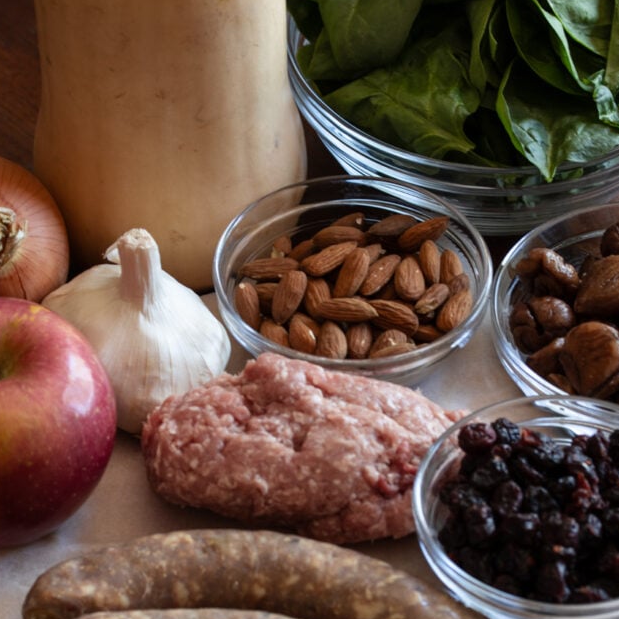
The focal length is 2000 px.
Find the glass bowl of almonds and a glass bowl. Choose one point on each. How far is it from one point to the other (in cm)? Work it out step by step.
Glass bowl of almonds: pixel (354, 277), depth ≈ 82.6 cm
Glass bowl: pixel (330, 209), depth ≈ 87.7 cm
Gap in the image plane ≈ 3.3 cm
Depth gap = 87.7 − 82.6 = 5.1 cm
Total distance = √(gap in the image plane² + depth gap²) = √(3.3² + 5.1²) = 6.1 cm
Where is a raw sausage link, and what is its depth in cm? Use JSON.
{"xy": [303, 595], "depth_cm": 71.1}
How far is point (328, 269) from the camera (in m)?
0.832
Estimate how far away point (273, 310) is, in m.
0.826
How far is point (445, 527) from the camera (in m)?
0.726
